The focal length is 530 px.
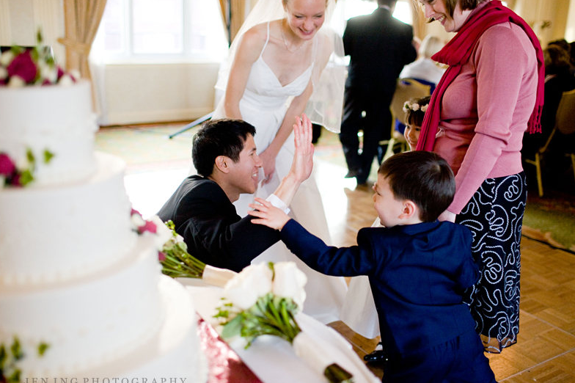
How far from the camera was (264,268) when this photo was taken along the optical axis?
3.92 ft

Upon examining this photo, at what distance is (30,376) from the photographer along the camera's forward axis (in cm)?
95

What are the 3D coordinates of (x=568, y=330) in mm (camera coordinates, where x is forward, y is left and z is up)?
(2769, -1484, -733)

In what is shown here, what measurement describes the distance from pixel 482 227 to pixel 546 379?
3.09 feet

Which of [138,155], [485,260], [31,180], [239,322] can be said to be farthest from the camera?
[138,155]

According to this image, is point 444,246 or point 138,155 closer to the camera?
point 444,246

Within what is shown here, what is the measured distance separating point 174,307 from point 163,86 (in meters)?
7.41

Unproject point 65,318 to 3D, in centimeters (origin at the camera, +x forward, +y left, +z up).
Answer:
(94, 39, -22)

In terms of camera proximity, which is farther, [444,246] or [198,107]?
[198,107]

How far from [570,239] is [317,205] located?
2.49 metres

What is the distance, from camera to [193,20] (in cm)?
834

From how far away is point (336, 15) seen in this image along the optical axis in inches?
359

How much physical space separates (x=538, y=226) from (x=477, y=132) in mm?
3151

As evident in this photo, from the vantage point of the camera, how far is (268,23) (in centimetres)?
268

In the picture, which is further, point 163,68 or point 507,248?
point 163,68

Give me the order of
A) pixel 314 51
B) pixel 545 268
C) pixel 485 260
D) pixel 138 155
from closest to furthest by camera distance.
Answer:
1. pixel 485 260
2. pixel 314 51
3. pixel 545 268
4. pixel 138 155

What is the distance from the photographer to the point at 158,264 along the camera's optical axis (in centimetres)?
114

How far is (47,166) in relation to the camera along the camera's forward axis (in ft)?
3.15

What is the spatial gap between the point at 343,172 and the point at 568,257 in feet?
8.57

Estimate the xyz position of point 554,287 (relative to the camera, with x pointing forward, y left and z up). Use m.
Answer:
(3.29, -1.67, -0.60)

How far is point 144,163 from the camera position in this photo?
5837 mm

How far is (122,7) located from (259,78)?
5.78m

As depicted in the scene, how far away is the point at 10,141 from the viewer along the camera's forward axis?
92 centimetres
